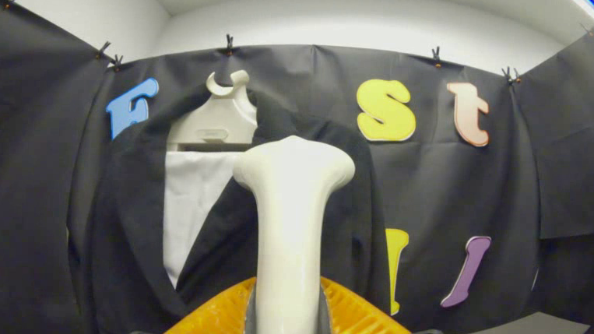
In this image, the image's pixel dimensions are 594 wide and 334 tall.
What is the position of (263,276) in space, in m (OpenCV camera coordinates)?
(-0.017, 0.064, 0.115)

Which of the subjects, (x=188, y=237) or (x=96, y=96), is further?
(x=96, y=96)

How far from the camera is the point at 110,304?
201mm

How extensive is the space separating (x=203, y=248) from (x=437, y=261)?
70.2cm

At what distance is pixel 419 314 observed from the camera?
0.589 metres

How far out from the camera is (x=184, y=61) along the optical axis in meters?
0.819

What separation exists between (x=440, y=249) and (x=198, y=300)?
70.4 cm

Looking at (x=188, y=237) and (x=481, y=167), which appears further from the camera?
(x=481, y=167)

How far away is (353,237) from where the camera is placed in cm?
26.5

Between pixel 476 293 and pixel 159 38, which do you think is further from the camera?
pixel 159 38

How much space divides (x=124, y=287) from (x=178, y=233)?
0.111 metres

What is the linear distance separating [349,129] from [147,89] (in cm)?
76.9

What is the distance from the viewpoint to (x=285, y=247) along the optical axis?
0.123m

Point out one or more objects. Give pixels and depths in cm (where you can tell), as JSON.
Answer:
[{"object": "pale hanger", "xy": [217, 114]}, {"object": "dark jacket", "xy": [127, 228], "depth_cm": 22.3}, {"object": "garment steamer", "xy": [287, 260], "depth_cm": 11.8}]

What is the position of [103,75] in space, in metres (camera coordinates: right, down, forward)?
(-0.803, -0.458, 0.742)

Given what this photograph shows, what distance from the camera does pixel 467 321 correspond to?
0.587 metres

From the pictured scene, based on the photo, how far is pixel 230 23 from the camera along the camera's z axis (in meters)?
1.438

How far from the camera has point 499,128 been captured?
0.702 meters
